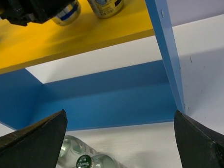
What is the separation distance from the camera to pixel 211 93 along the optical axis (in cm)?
45.1

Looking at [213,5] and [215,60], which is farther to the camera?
[213,5]

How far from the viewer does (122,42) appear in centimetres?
27.3

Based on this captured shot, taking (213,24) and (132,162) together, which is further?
(213,24)

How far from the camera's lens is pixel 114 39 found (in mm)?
273

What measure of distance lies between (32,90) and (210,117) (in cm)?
56.7

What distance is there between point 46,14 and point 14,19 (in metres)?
0.041

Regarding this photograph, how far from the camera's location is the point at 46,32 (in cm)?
36.8

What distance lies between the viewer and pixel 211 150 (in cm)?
7.7

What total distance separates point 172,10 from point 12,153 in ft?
2.102

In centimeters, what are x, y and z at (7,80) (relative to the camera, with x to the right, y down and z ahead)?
(-31.5, -1.0, 60.1)

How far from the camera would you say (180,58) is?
55.4 cm

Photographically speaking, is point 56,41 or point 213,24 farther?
point 213,24

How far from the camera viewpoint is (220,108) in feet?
1.377

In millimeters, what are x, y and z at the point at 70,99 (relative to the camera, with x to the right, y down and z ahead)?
(-134, 50, 633)

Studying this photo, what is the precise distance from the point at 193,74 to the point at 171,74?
0.737 ft

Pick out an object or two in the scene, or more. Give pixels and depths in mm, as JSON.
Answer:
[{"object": "yellow board", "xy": [63, 37], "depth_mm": 330}]

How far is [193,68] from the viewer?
51.7 cm
